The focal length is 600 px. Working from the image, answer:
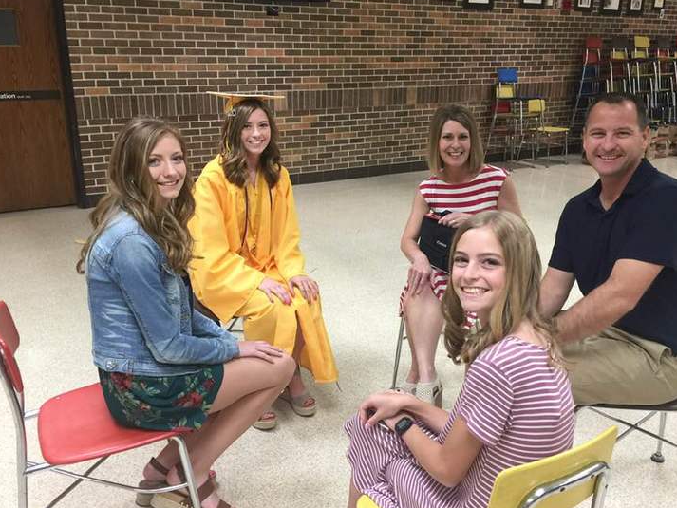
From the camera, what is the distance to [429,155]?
2616 mm

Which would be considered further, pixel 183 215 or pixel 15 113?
pixel 15 113

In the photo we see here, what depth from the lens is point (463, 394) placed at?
1.21 metres

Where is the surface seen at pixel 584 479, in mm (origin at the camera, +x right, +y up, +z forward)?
(456, -417, 1106)

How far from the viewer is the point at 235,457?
7.47 ft

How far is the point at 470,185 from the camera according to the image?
2582mm

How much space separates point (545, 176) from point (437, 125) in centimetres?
529

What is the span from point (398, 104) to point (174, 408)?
596 cm

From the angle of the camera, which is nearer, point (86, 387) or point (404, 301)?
point (86, 387)

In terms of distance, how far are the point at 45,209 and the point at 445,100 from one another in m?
4.61

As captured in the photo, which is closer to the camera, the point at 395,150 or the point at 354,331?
the point at 354,331

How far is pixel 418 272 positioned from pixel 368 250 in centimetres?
216

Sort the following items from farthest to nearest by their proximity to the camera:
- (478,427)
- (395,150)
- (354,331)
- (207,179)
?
(395,150) > (354,331) > (207,179) > (478,427)

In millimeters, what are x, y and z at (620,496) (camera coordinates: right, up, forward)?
(976, -838, 2060)

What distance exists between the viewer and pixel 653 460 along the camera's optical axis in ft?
7.38

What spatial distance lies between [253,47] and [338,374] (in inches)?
166

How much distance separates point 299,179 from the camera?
6.71 meters

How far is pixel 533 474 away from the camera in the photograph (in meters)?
1.03

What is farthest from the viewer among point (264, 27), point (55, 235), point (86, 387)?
point (264, 27)

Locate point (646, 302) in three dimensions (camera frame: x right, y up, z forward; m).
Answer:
(0.93, -0.15, 1.79)

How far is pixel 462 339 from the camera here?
155cm

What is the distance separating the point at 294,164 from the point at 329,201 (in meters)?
0.88

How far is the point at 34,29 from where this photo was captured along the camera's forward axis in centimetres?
518
